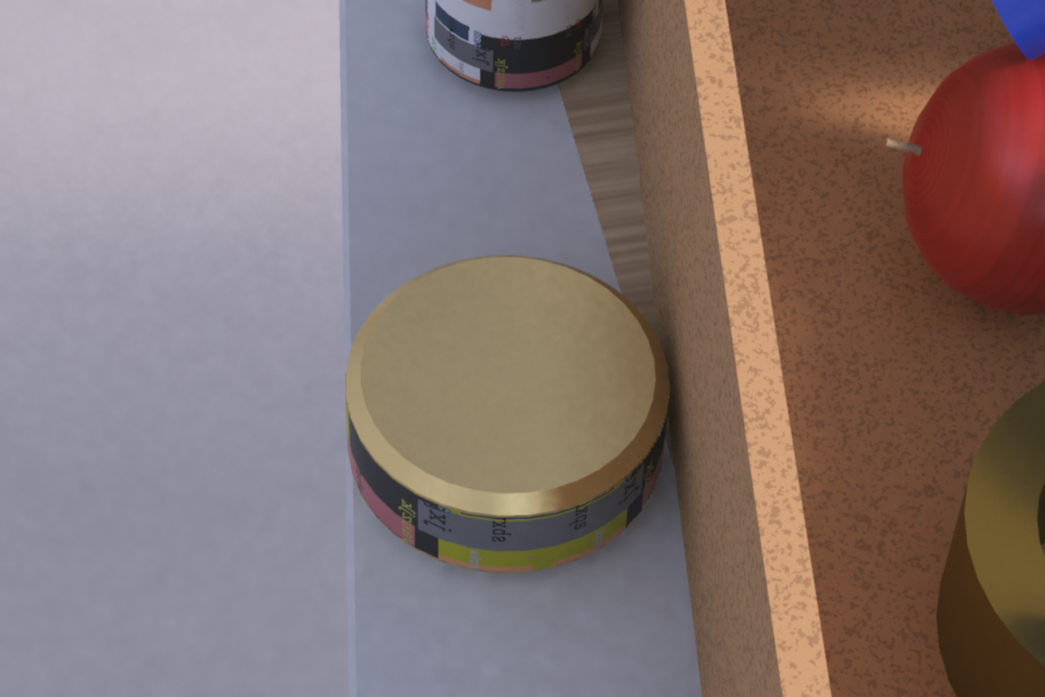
### Looking at this photo, is the point at <56, 33> or the can @ <506, 413> farther from where the picture was taken?
A) the point at <56, 33> B) the can @ <506, 413>
A)

### What's the 3D distance the point at <56, 33> to the can @ <506, 413>?
A) 10.8 cm B) 22.7 cm C) 48.0 cm D) 101.5 cm
D)

### Depth estimate for the point at <734, 395>, please.
A) 115.5 cm B) 63.0 cm
B)

### In terms of depth, which comes first from the camera: the point at <227, 277> or the point at <352, 331>?
A) the point at <352, 331> B) the point at <227, 277>
A)

### Tell which is farther away: the point at <602, 430> or the point at <301, 510>.
A) the point at <301, 510> B) the point at <602, 430>
A)

### What's the camera's distance to the point at <746, 29>?
A) 84.9 cm B) 38.4 cm C) 126.4 cm D) 57.1 cm
A)

